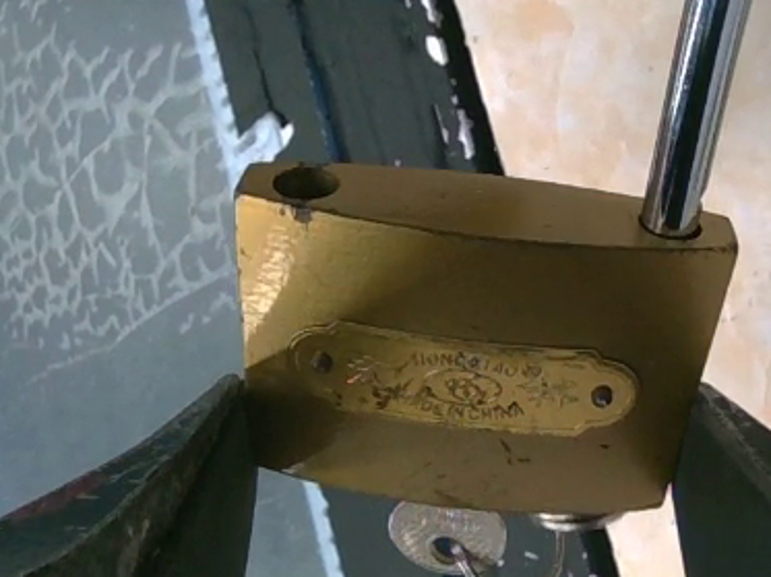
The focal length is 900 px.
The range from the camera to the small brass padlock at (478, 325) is 11.8 cm.
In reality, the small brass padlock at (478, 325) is 6.3 cm wide.
